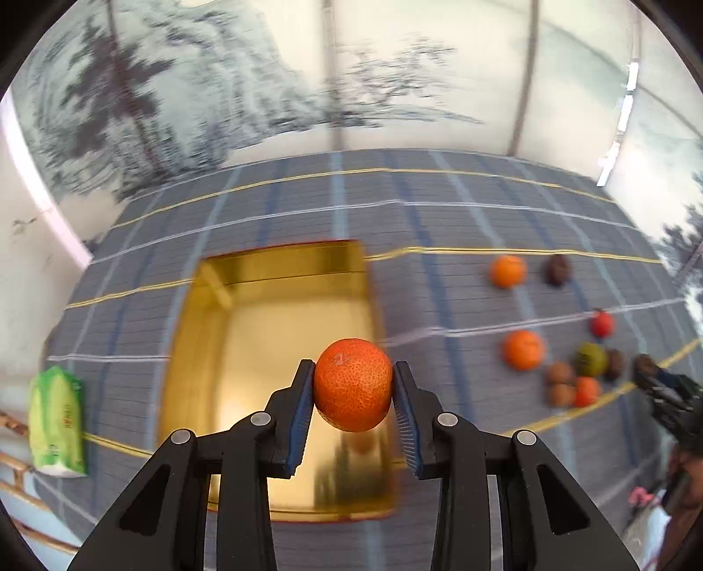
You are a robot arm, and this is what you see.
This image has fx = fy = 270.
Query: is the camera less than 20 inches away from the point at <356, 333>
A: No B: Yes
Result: B
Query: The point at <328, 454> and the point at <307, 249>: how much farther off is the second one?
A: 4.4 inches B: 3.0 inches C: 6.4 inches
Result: B
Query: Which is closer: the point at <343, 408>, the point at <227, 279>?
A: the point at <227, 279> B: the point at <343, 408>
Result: B
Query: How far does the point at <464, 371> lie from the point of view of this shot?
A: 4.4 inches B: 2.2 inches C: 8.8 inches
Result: C
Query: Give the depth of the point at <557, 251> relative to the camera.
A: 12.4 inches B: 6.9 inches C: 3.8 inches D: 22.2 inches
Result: A
